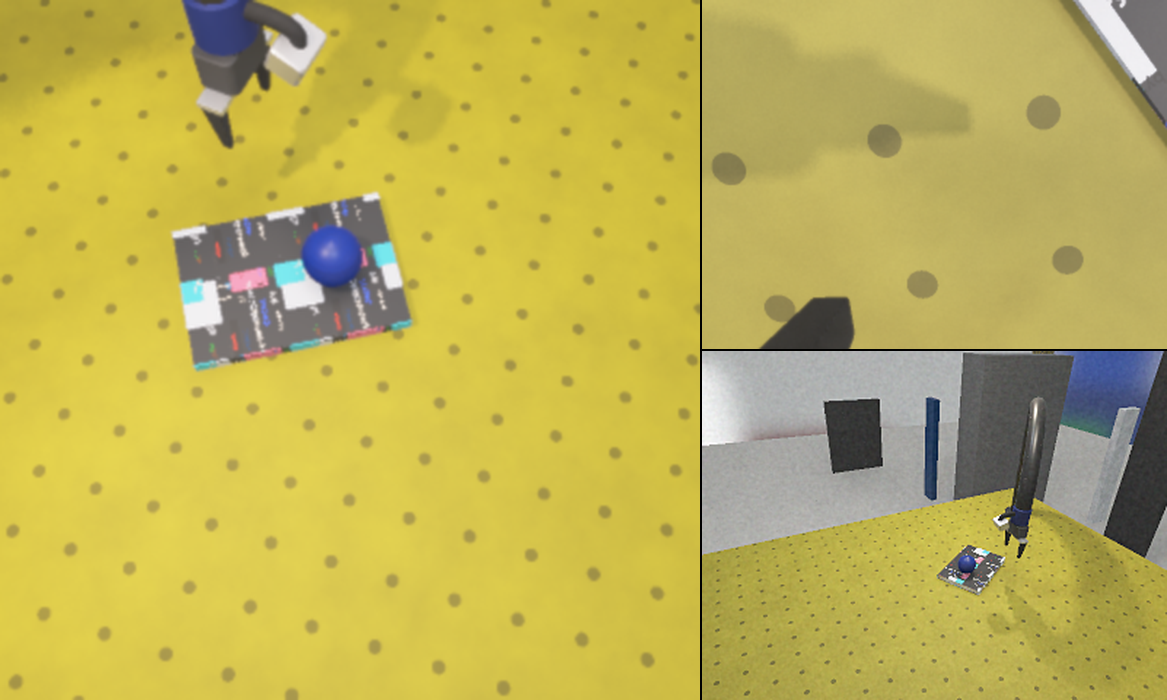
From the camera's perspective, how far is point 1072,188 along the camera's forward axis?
204mm

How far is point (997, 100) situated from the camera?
0.200m

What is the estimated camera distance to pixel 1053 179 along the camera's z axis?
20.4cm

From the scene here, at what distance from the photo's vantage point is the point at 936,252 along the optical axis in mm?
217

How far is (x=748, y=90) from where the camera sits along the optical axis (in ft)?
0.688

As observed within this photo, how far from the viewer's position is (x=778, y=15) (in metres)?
0.202

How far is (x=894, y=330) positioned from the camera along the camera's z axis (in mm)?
227
